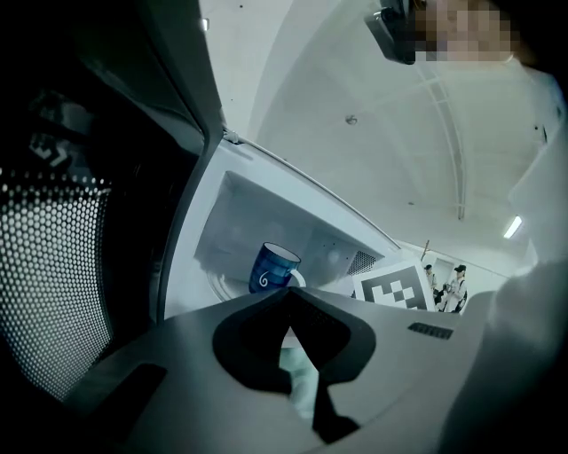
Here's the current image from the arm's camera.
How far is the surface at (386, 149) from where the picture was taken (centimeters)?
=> 234.4 cm
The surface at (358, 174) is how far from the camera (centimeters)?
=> 363.6 cm
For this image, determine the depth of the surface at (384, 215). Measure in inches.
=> 185.1 in
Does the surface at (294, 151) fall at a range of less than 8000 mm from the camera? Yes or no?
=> Yes
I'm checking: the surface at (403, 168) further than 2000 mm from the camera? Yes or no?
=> Yes
